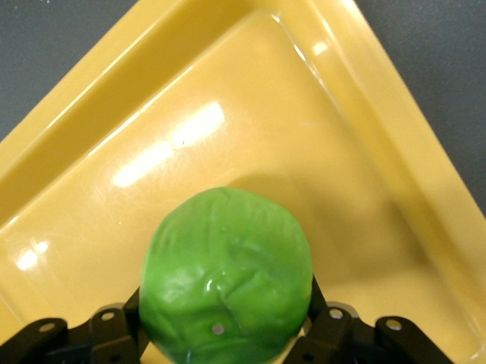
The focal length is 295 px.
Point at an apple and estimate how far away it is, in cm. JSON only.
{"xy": [228, 273], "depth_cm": 9.1}
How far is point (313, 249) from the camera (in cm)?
16.4
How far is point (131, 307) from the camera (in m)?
0.12
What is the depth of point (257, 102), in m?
0.15
